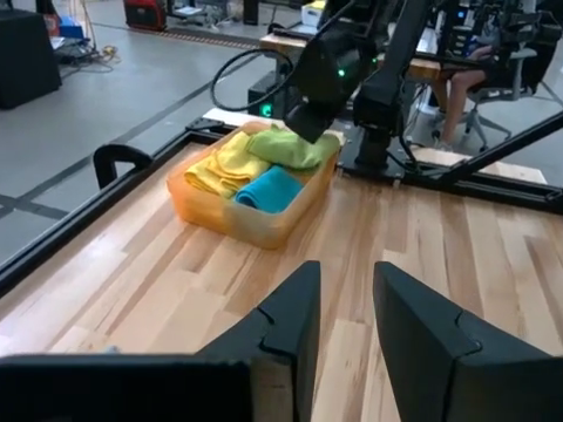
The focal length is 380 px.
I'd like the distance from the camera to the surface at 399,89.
Approximately 24.3in.
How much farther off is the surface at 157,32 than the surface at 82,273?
Approximately 200.5in.
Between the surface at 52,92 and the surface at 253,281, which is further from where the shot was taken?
The surface at 52,92.
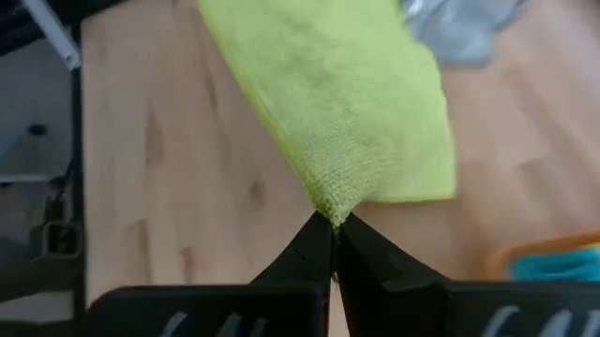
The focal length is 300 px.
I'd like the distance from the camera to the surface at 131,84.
Approximately 18.9in.
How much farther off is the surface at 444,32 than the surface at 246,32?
Approximately 8.8in.
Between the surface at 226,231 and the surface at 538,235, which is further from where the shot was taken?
The surface at 226,231.
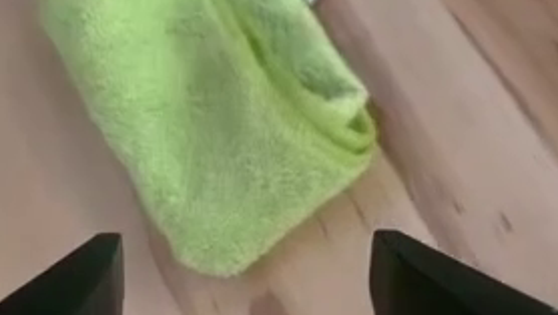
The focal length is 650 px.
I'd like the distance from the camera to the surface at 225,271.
Approximately 8.9in.
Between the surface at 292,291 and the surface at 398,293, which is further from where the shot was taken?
The surface at 292,291.
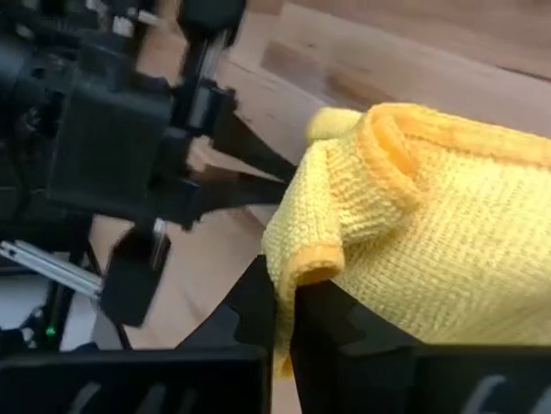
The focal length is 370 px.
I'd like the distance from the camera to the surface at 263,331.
Approximately 2.5in.
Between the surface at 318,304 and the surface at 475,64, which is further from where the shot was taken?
The surface at 475,64.
